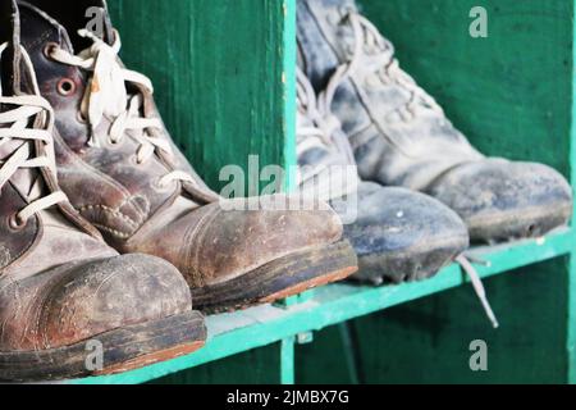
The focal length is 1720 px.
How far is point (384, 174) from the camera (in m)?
1.713
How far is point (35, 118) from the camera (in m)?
1.362
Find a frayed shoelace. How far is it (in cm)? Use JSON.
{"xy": [118, 100], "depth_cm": 142.1}
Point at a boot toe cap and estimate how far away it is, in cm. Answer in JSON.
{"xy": [112, 297], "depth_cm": 126.6}
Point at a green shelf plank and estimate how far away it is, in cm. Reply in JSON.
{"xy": [336, 306], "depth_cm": 153.9}
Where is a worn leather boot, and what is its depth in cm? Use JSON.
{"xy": [374, 206], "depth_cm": 158.7}
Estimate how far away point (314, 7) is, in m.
1.722
